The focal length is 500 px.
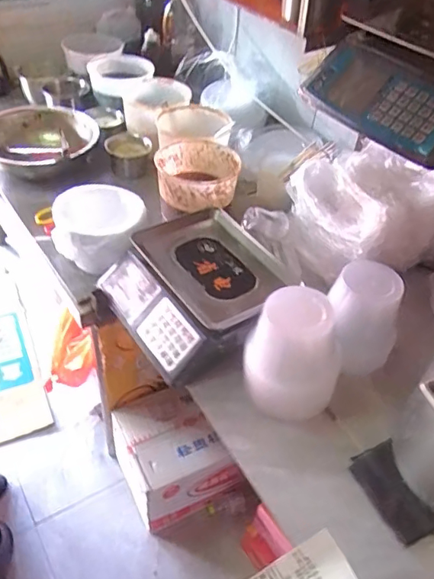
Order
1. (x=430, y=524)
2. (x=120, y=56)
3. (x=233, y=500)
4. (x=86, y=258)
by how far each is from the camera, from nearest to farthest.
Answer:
1. (x=430, y=524)
2. (x=86, y=258)
3. (x=233, y=500)
4. (x=120, y=56)

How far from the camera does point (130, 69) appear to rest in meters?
1.545

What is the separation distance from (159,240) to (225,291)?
0.232 metres

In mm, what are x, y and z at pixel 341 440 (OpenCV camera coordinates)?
(216, 263, 857)

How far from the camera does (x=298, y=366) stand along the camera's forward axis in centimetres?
77.2

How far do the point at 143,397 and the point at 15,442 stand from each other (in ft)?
1.658

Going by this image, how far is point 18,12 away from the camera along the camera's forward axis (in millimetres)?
1531

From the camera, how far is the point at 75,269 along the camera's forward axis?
3.605 feet

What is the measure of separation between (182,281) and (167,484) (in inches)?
23.36

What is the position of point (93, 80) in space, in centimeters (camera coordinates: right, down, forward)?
(-41.1, -69.4, 166.3)

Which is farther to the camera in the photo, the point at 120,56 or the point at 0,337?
the point at 0,337

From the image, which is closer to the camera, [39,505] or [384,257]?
[384,257]

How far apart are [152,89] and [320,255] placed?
748mm

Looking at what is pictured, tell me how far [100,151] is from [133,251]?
462 mm

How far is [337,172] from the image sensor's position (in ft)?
3.665

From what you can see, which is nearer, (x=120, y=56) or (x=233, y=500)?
(x=233, y=500)

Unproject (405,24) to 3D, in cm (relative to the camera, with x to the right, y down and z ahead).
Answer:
(39.5, -55.7, 106.5)

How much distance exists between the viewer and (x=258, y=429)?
0.847m

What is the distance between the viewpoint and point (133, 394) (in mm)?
1403

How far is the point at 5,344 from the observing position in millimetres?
1849

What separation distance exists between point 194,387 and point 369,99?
600mm

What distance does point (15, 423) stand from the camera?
1.600 metres

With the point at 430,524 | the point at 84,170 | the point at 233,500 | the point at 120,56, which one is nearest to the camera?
the point at 430,524
